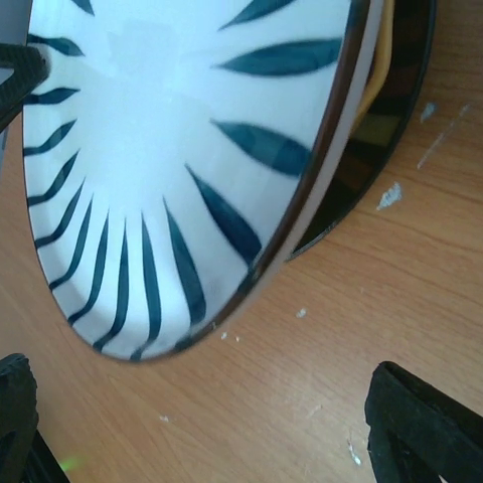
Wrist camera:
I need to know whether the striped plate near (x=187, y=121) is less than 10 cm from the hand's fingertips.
Yes.

